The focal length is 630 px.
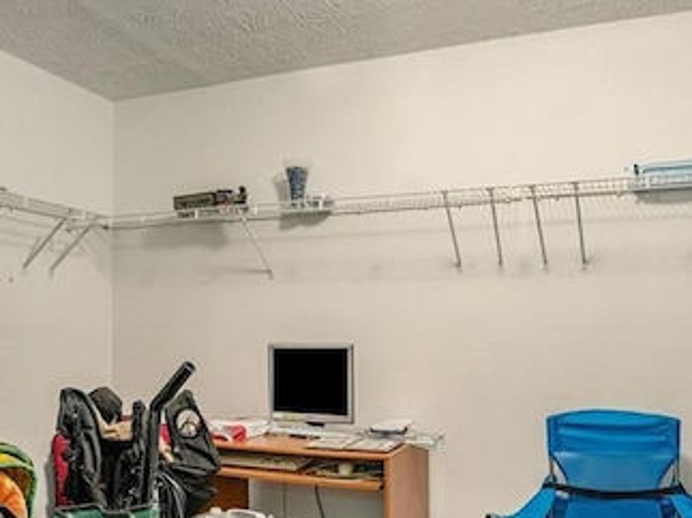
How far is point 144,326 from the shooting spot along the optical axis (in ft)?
11.7

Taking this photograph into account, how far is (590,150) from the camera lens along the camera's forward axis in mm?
2697

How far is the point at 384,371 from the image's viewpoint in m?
2.96

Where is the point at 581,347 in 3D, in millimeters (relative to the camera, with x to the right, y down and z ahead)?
(1012, 384, 2622)

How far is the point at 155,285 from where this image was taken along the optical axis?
140 inches

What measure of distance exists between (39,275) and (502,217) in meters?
2.26

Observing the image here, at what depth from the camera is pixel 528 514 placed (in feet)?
7.28

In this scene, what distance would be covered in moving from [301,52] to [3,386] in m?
2.05

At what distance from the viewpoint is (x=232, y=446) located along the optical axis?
2.71 meters

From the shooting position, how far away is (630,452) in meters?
2.38

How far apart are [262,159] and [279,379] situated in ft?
3.71

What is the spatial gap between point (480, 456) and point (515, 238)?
0.99m

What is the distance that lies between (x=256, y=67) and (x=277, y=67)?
0.10 meters

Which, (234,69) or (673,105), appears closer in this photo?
(673,105)

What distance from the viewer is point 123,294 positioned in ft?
12.0

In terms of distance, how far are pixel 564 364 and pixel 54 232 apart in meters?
2.53

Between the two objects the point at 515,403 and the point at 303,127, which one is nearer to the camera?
the point at 515,403

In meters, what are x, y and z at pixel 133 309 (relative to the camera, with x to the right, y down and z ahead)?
(-1.16, 0.29, 3.60)

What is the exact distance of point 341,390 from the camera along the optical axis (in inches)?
114

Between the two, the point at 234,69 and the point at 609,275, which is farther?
the point at 234,69

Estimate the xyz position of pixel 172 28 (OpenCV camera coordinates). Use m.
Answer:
(-0.72, -0.96, 2.85)
